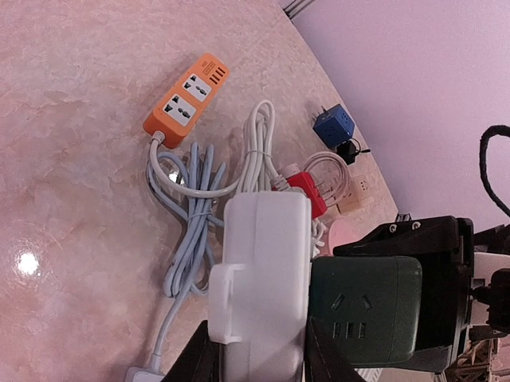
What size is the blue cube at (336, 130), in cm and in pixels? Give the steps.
True size ≈ 7.4 cm
Edges: (323, 113), (346, 141)
Size in the image = sqrt((346 - 323)^2 + (141 - 113)^2) = 36 px
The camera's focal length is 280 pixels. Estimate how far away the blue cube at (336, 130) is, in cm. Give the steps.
Depth = focal length * true size / size in the image = 280 * 7.4 / 36 = 57.6 cm
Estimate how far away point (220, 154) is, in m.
0.371
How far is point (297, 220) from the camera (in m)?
0.093
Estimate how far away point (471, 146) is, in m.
0.609
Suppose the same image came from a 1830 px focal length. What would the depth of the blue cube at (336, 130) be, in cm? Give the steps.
Depth = focal length * true size / size in the image = 1830 * 7.4 / 36 = 376.2 cm
